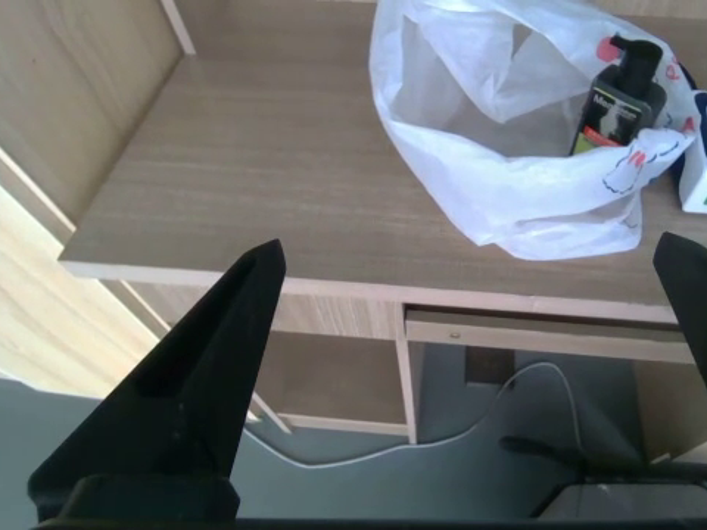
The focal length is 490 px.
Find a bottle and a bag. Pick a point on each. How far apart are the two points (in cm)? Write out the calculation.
Bottle: at (626, 96), depth ≈ 42.8 cm
Bag: at (486, 65), depth ≈ 51.8 cm
Offset in the image plane ≈ 12.9 cm
Depth offset = 51.8 − 42.8 = 9.0 cm
Distance = √(offset in the image plane² + depth offset²) = √(12.9² + 9.0²) = 15.7 cm
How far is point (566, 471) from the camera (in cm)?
101.0
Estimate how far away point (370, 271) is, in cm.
43.8
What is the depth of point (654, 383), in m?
1.02
